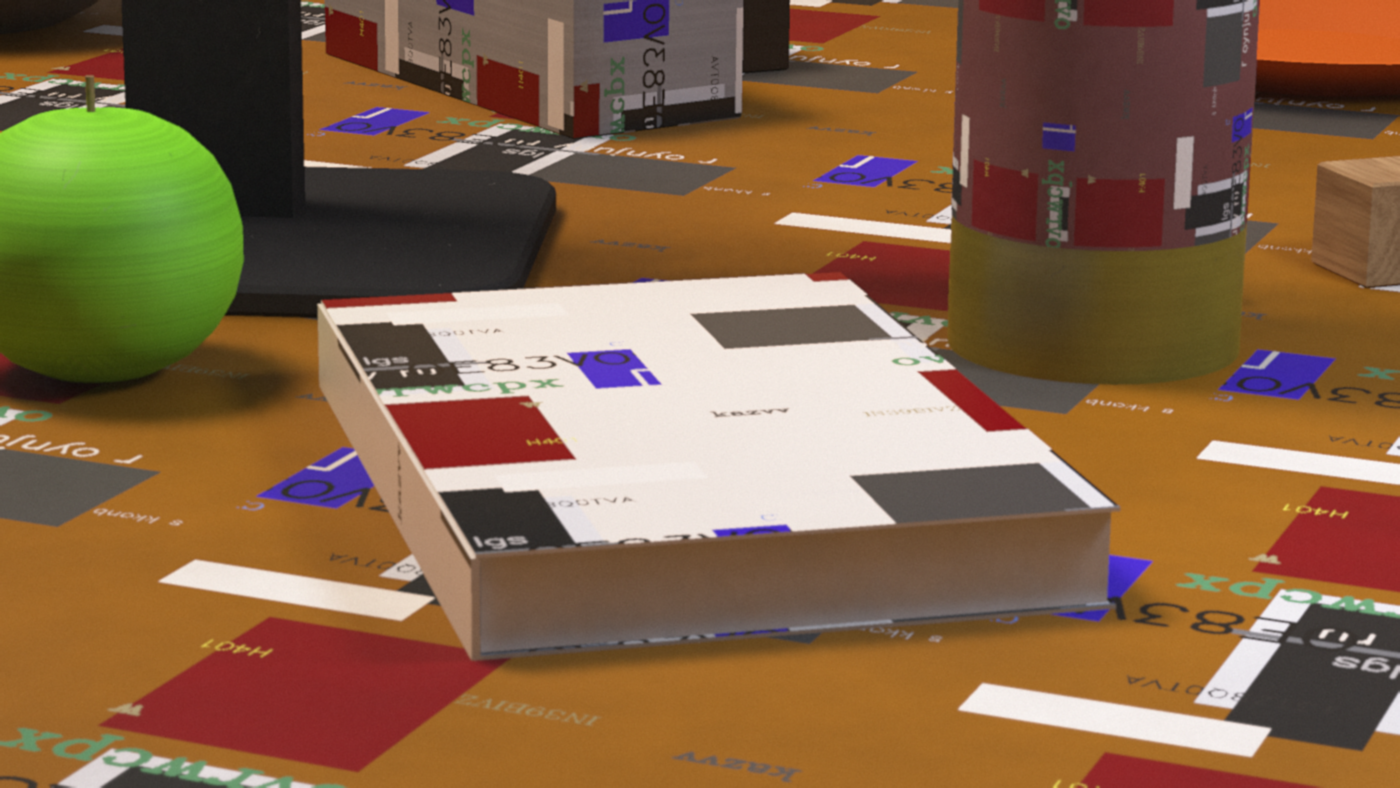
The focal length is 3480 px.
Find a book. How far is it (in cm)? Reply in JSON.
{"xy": [699, 466], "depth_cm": 84.8}
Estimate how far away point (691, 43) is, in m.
1.344
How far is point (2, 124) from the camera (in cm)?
133.9
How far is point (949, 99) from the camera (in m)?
1.407
